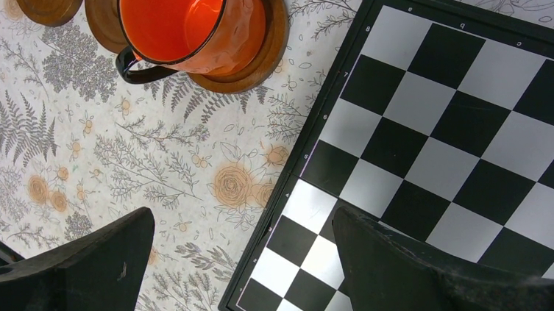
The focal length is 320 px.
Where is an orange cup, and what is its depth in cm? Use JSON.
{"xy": [193, 33], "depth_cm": 29.1}
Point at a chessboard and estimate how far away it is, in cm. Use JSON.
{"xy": [424, 145], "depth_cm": 23.0}
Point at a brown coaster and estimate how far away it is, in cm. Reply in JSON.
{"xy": [234, 83], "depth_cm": 29.0}
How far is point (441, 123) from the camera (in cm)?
22.5
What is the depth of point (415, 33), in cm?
22.3
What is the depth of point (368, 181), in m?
0.248
